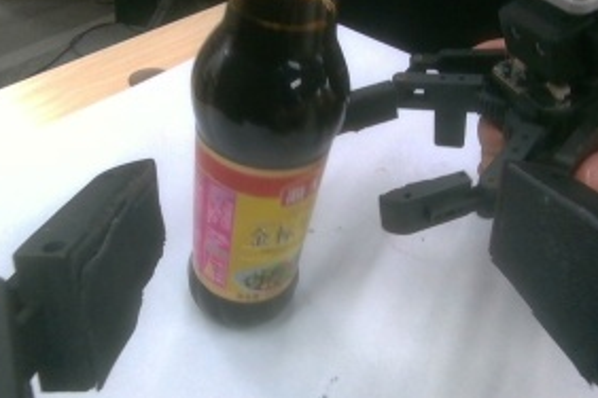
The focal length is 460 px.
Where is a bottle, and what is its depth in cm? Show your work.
Position in the image: (270, 83)
Edges: (194, 107), (342, 118)
Apparent span = √((342 − 194)² + (118 − 107)²) = 148 px
Real span ≈ 5.8 cm
Distance = focal length × real span / apparent span = 460 × 5.8 / 148 = 18.0 cm
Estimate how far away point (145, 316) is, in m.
0.269
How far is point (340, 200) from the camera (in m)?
0.365
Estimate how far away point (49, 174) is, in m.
0.341
